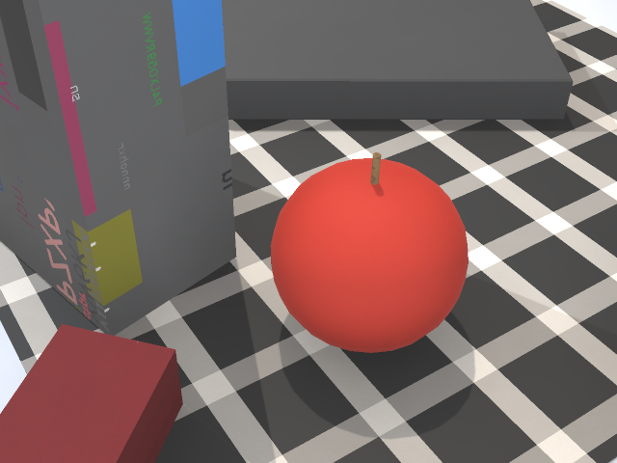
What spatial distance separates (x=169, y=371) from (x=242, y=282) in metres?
0.067

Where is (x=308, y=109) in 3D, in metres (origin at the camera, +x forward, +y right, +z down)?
(0.377, 0.000, -0.057)

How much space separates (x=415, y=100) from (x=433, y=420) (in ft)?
0.563

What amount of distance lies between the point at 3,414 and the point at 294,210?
0.101 metres

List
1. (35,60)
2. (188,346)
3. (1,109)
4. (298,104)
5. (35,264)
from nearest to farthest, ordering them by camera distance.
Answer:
(35,60), (1,109), (188,346), (35,264), (298,104)

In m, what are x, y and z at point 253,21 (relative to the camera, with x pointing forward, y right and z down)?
(0.410, -0.028, -0.106)

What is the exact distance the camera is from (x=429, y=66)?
0.378 metres

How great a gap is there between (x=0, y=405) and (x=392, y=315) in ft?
0.414

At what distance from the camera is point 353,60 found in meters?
0.381

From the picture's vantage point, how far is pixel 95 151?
0.760 feet

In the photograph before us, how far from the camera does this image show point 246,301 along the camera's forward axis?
0.290m

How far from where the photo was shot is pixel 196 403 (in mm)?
255

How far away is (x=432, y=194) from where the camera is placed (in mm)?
249

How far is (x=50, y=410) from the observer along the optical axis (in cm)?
22.1

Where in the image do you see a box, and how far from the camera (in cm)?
[390,61], 38.1 cm

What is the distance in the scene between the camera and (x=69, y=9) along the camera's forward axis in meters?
0.204

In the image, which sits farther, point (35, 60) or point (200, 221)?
point (200, 221)

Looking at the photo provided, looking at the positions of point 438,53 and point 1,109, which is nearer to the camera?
point 1,109
